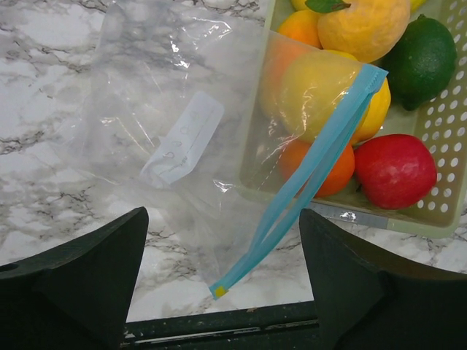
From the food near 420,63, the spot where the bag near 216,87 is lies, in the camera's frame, 201 mm to the left, 5 mm down and 59 mm forward.
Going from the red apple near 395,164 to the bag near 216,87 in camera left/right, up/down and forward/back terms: 169 mm to the left, 93 mm up and 71 mm forward.
